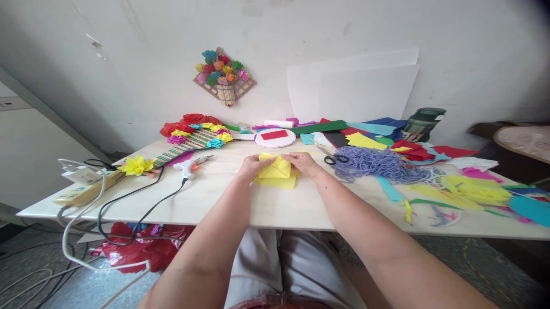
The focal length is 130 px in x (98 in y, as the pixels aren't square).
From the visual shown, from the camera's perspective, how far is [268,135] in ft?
2.04

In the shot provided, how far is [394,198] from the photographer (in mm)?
309

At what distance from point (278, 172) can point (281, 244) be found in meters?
0.36

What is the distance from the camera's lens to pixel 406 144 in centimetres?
49.5

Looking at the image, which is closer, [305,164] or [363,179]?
[305,164]

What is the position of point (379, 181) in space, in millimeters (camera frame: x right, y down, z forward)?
(295, 101, 362)

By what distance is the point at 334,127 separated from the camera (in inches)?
24.81

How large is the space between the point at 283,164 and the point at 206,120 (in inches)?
23.28

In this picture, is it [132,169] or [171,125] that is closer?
[132,169]

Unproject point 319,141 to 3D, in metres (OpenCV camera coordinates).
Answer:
(0.208, -0.068, 0.570)

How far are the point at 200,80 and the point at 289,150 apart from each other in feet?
2.04

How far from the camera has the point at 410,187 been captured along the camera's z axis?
34.0cm

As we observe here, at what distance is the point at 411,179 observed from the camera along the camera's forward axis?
35.2 centimetres

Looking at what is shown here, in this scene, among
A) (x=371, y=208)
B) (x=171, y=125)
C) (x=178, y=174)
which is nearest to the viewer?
(x=371, y=208)

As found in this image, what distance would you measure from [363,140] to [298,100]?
391mm

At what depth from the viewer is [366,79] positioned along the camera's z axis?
578 millimetres

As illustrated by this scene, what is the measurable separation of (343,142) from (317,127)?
165mm

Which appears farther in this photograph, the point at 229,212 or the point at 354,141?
the point at 354,141

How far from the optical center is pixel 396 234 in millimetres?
195

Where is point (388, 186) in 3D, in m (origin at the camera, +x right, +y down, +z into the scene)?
(0.302, 0.113, 0.344)

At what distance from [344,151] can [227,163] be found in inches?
16.38

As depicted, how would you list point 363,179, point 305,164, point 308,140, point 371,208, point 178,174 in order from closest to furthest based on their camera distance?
point 371,208, point 305,164, point 363,179, point 178,174, point 308,140

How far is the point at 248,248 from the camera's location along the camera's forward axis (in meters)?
0.34
